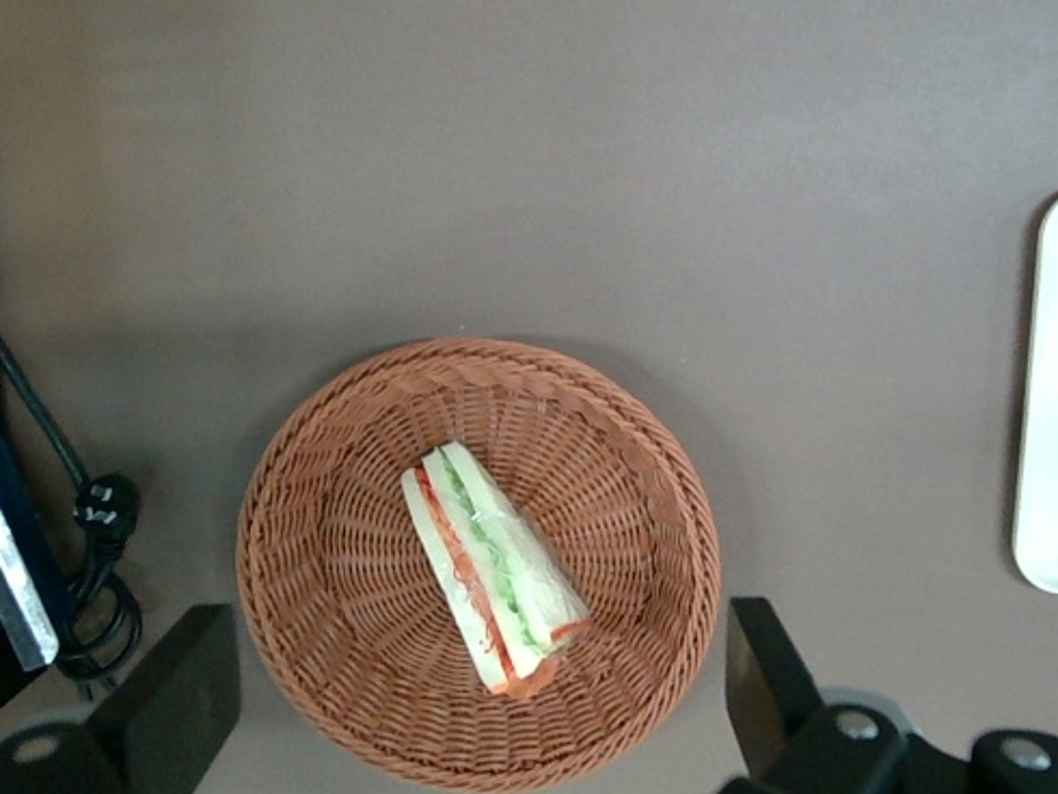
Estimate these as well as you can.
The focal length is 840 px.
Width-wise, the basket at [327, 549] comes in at 291 millimetres.
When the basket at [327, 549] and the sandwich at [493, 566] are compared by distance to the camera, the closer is the sandwich.
